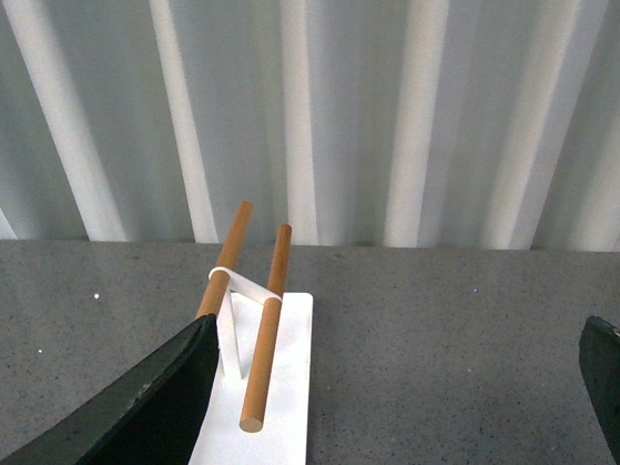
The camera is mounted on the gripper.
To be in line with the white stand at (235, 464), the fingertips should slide 4 inches left.
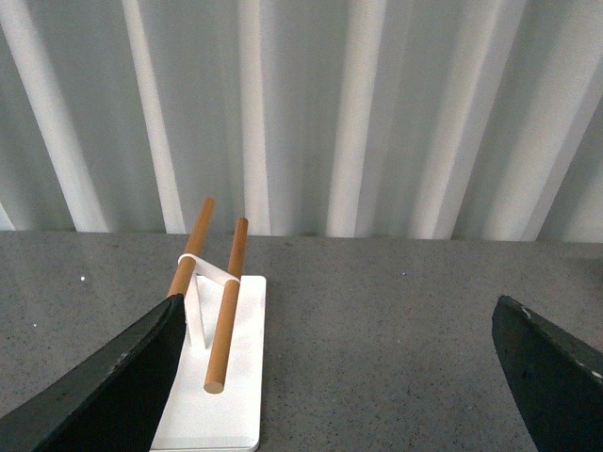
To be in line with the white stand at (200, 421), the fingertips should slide 4 inches left.
